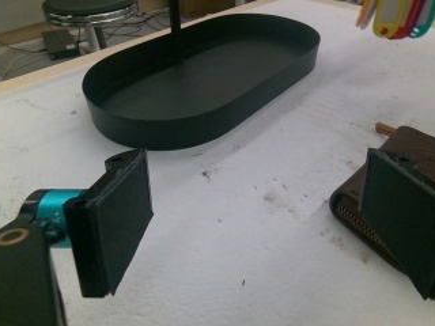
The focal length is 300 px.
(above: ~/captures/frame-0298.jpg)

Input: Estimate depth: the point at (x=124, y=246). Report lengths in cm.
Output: 8.4
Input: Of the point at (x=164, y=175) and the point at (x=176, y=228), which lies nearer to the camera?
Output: point at (x=176, y=228)
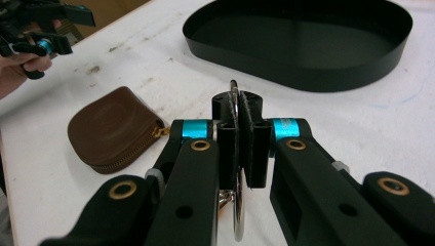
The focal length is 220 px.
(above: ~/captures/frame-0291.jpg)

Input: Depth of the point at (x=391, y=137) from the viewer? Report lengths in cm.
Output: 17.5
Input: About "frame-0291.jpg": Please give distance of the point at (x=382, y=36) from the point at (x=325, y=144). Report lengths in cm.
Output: 17.0
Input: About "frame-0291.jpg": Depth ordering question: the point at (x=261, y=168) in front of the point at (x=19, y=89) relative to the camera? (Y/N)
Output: Y.
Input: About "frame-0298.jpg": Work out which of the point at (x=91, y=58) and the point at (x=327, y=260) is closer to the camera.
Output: point at (x=327, y=260)
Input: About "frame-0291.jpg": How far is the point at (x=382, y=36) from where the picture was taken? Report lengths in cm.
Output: 25.5
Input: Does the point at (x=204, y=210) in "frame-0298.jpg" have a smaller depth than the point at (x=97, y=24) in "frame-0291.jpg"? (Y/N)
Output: Y.
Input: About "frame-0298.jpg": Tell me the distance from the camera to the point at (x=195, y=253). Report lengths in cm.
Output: 17.6
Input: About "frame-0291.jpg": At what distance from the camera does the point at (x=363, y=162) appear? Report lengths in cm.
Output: 16.8
